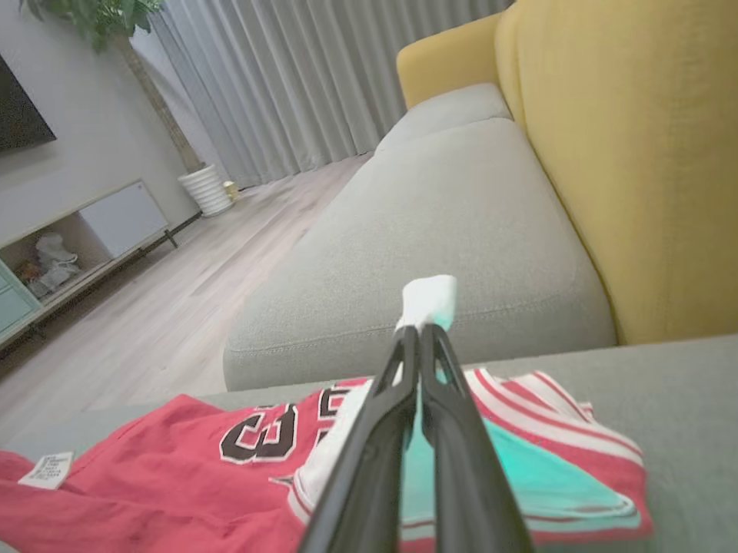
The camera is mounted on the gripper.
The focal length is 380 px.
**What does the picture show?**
A gripper holds part of a red, white and teal garment on a grey and yellow sofa in a living room.

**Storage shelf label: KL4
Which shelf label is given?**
The shelf label given is KL4.

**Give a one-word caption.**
Laundry

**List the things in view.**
There is a sofa, a red garment, a gripper, a potted plant, curtains, a low cabinet and part of a dark wall-mounted panel.

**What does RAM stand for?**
Random access memory

**Need depth of the white ribbed planter at pixel (204,187) from the camera.**
about 3.45 m

